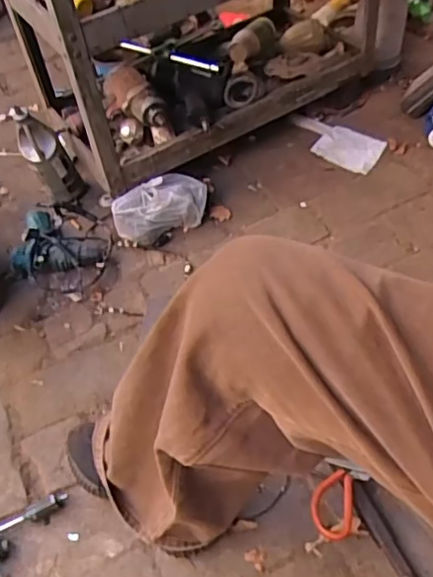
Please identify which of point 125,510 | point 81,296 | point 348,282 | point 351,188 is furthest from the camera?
point 351,188

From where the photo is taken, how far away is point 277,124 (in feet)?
4.200

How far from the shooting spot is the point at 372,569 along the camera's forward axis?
30.64 inches

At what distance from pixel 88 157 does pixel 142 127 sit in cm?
12.6

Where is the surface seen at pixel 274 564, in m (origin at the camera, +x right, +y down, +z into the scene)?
(0.074, 0.357, 0.789)

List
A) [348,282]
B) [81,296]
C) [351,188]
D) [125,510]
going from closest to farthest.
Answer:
1. [348,282]
2. [125,510]
3. [81,296]
4. [351,188]

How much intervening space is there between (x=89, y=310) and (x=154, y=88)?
448 mm

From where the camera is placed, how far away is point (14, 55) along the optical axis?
1508 millimetres

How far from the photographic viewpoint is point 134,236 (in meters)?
1.121

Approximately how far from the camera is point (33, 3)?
2.968ft

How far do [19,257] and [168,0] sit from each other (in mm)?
527

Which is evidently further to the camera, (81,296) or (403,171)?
(403,171)

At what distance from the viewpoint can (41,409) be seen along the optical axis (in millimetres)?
954

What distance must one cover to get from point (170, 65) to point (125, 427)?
2.622ft

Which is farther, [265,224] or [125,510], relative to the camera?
[265,224]

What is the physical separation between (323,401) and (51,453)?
1.926 feet

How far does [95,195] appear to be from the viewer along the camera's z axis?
4.050 ft

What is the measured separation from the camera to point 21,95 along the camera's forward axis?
4.811 feet

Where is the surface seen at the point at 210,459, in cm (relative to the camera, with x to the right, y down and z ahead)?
(-0.6, 15.6, 55.2)

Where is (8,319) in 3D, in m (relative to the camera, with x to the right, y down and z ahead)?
(-0.372, 0.055, 1.060)

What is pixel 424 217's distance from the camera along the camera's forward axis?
1158 mm

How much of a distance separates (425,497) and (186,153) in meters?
0.845

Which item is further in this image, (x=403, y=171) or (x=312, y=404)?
(x=403, y=171)
